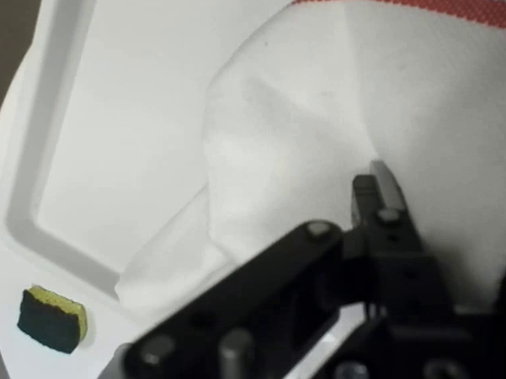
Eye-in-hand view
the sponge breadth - 73 millimeters
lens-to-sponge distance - 474 millimeters
